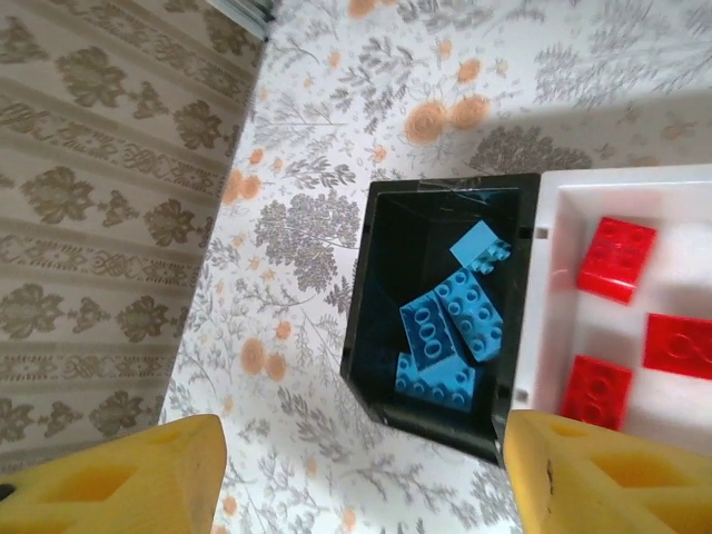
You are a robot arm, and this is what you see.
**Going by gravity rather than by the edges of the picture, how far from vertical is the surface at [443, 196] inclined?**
Around 3°.

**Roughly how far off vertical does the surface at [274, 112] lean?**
Around 90°.

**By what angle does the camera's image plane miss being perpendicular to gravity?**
Around 39°.

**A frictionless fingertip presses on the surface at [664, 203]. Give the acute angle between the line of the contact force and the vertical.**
Around 88°.

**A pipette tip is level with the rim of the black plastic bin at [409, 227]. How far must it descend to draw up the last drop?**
Around 7.4 centimeters.

